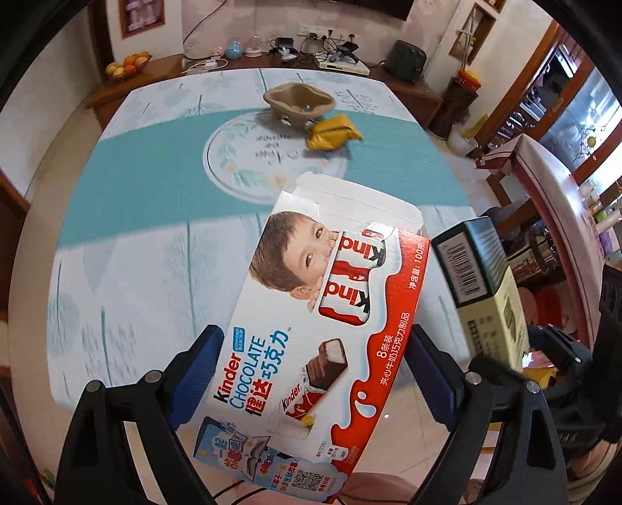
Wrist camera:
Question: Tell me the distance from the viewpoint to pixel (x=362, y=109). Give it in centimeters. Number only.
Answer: 39.3

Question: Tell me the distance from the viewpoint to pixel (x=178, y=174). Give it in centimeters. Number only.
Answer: 26.3

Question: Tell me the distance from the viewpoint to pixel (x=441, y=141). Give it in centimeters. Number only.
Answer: 160.4

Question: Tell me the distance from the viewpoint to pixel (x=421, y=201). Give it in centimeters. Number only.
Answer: 31.3

